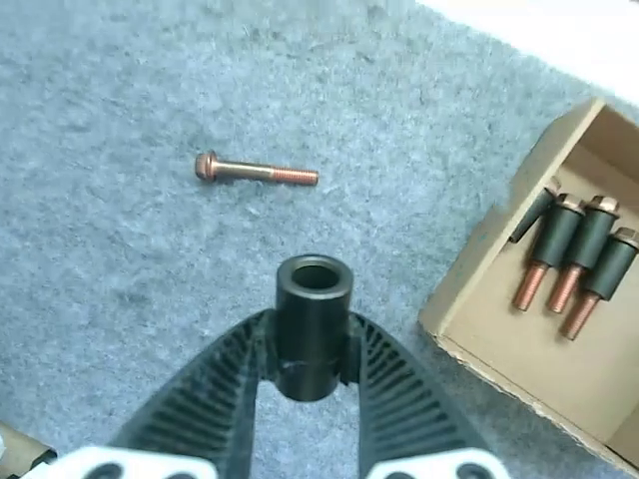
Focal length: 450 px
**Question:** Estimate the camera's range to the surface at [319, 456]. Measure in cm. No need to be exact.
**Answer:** 29

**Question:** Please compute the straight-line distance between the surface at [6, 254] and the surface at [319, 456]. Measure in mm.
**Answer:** 241

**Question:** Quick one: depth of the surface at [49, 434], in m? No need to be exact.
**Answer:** 0.29

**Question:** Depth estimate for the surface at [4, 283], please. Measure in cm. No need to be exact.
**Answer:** 29

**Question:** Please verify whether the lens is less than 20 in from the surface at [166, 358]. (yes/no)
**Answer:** Yes

